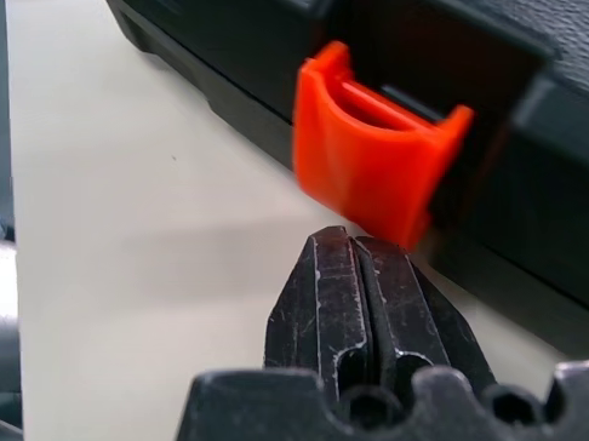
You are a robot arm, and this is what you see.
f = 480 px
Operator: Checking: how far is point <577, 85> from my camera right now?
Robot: Depth: 7 cm.
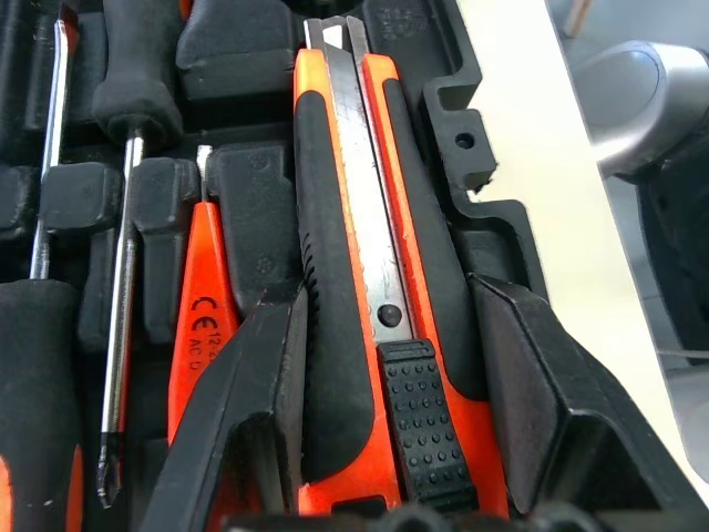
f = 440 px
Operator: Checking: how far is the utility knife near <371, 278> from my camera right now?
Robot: Depth: 11 cm.
